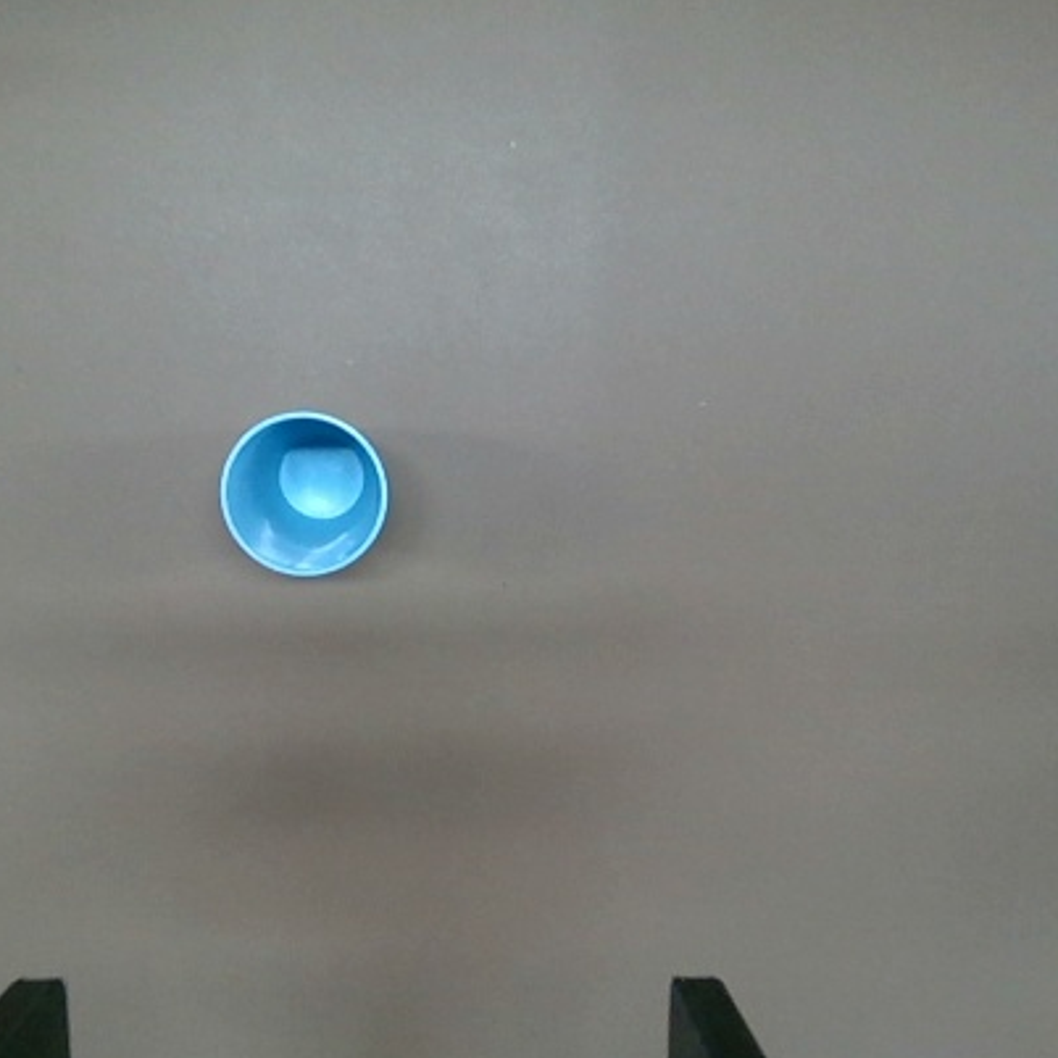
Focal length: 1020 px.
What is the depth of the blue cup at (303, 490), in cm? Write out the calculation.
Real size ≈ 8.5 cm
Endpoints: (303, 411), (303, 575)
Size in pixels = 575 − 411 = 164 px
Distance from the camera = focal length × real size / size in pixels = 1020 × 8.5 / 164 = 52.9 cm
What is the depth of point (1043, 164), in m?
0.561
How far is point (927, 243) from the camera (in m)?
0.569
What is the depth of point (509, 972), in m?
0.668
